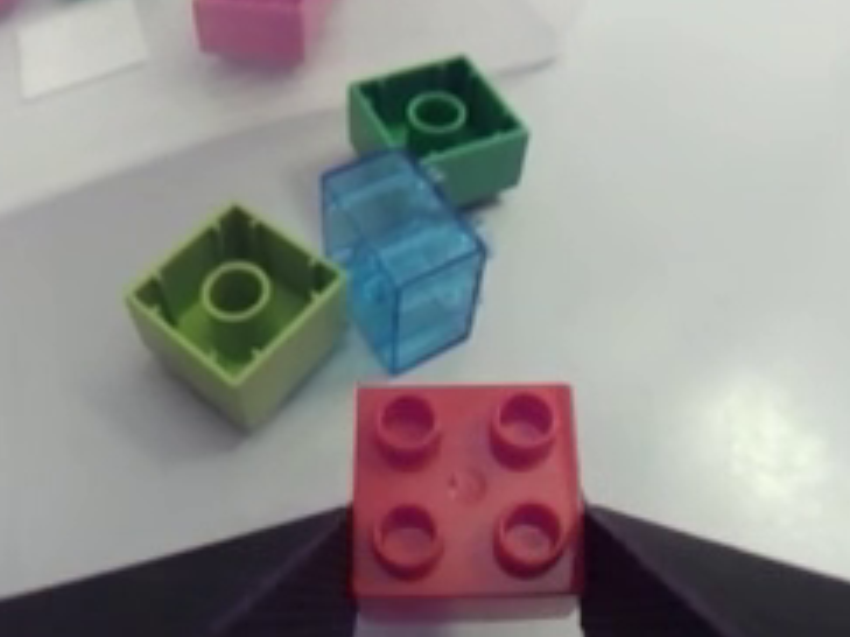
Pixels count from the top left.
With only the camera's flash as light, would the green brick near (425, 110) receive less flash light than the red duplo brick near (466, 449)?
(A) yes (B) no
A
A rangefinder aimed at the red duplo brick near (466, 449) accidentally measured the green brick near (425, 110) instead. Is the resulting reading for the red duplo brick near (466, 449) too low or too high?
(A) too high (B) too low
A
